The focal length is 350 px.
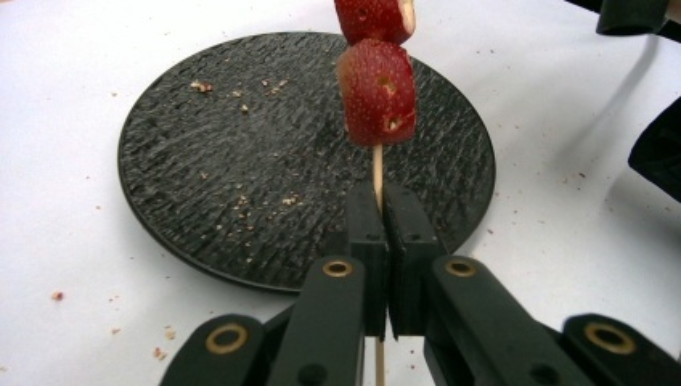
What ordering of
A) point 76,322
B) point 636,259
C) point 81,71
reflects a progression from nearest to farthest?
1. point 76,322
2. point 636,259
3. point 81,71

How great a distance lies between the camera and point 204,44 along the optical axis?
0.285m

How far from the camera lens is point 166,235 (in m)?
0.149

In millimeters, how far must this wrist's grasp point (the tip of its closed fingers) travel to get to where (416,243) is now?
37

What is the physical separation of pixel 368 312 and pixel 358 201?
0.030 meters

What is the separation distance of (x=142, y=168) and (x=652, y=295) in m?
0.269

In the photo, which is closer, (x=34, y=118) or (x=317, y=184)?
(x=317, y=184)

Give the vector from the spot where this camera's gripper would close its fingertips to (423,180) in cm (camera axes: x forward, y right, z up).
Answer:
(8.4, 3.7, 1.3)

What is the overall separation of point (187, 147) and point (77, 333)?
101 millimetres

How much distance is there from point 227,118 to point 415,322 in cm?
17.8

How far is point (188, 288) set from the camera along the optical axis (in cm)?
15.9

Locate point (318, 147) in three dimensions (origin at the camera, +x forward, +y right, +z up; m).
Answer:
(0.211, -0.012, 0.027)

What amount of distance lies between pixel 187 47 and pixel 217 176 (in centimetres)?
15.5

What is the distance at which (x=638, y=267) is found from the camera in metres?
0.189

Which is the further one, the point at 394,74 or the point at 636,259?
the point at 636,259

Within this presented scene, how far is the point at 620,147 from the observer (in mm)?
253

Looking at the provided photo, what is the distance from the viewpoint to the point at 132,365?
5.40 inches

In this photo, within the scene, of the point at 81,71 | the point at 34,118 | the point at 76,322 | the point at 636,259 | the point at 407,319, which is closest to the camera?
the point at 407,319

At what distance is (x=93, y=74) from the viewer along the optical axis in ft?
0.810

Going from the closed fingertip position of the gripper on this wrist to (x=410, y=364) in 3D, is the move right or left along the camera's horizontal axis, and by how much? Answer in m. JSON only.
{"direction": "right", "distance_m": 0.020}

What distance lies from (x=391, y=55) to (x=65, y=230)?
0.582 feet

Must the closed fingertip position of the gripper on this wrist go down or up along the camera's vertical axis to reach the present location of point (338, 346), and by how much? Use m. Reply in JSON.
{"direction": "down", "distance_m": 0.017}

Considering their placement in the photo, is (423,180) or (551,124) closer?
(423,180)

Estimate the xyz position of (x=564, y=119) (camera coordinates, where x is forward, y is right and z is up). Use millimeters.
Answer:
(268, 175, 56)

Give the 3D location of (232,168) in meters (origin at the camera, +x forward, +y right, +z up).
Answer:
(0.191, -0.059, 0.013)

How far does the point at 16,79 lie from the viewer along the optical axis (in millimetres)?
236

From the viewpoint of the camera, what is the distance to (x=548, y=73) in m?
0.309
